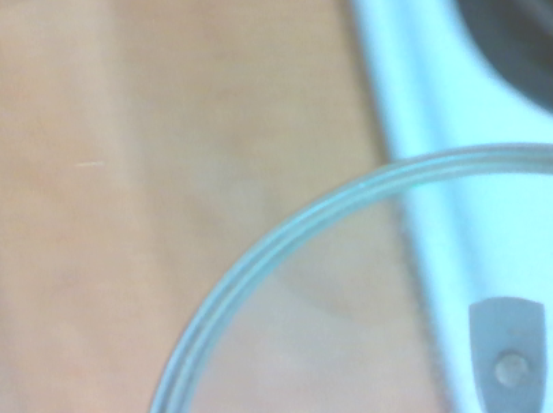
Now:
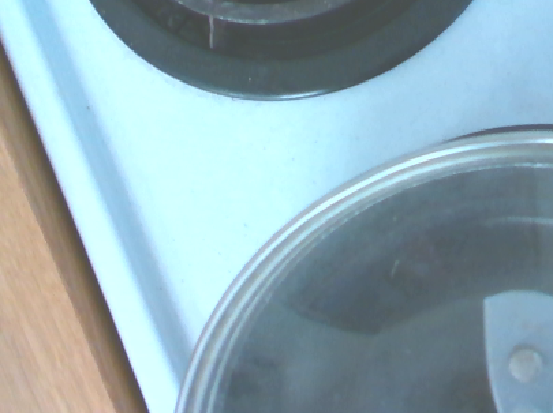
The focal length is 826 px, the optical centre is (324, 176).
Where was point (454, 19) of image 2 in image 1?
out of view
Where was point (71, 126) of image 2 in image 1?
[432, 133]
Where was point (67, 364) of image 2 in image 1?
[408, 356]
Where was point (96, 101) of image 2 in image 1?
[458, 114]
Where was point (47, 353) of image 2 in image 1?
[388, 343]
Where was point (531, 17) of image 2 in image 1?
out of view
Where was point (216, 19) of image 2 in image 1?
out of view
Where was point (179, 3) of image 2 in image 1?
out of view
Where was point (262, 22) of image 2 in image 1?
out of view
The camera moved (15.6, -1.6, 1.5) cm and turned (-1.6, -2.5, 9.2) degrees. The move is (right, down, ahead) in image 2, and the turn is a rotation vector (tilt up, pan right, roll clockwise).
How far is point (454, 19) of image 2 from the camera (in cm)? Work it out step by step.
In image 1: out of view, so can't triangulate
Estimated depth ≈ 30.5 cm
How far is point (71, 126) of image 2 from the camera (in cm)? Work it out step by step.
In image 1: (432, 133)
Lens distortion: small
Corrected for the turn = (432, 133) rotated by (1.6, 2.5, -9.2) degrees = (459, 90)
Parallax in x = 459 - 71 = 388 px
Pixels from centre = 459 - 324 = 135 px
Depth = (focal length × move right - pixels from centre × move ahead) / parallax = (826 × 15.6 - 135 × 1.5) / 388 = (12885.6 - 202.5) / 388 = 12683.1 / 388 = 32.7 cm
